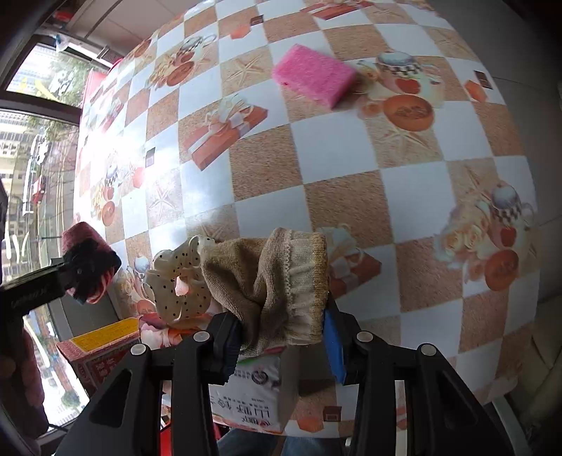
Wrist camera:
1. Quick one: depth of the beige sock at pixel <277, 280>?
10.2 centimetres
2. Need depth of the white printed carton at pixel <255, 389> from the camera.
14.5 centimetres
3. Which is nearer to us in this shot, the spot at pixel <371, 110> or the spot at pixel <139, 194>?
the spot at pixel <371, 110>
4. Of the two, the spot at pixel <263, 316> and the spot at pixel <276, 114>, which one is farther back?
the spot at pixel <276, 114>
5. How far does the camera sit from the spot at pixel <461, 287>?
15.4 centimetres
